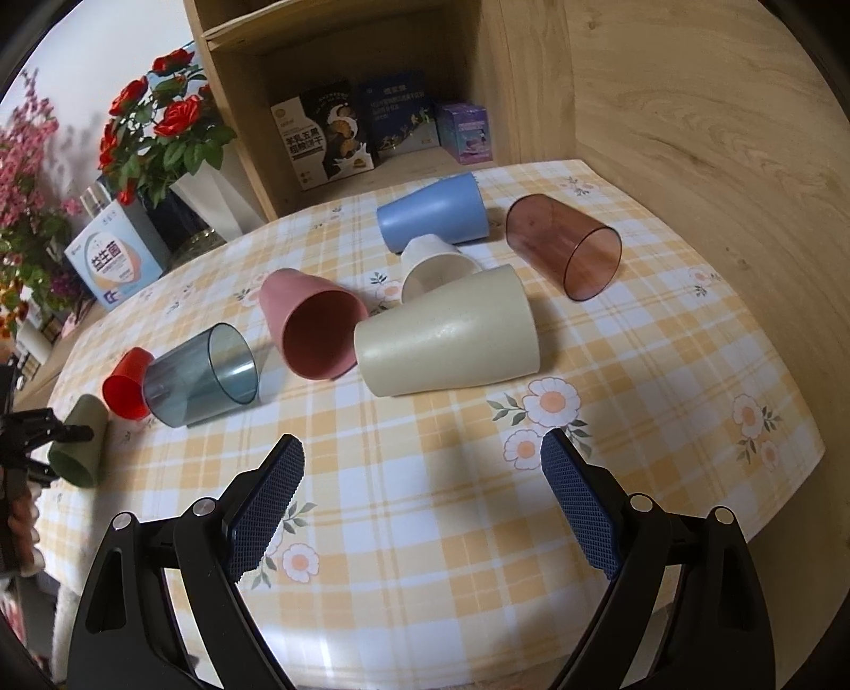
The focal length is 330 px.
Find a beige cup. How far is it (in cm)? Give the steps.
Pixel: (470, 331)
Edge pixels: (357, 359), (531, 316)
Apparent span = sqrt((531 - 357)^2 + (359 - 316)^2) = 179 px
True span ≈ 10.4 cm
Distance = focal length * true span / apparent span = 330 * 10.4 / 179 = 19.2 cm
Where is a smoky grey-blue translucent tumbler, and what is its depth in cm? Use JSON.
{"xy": [207, 377], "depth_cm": 20.4}
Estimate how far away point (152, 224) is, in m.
0.55
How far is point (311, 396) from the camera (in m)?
0.24
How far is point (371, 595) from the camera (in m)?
0.15
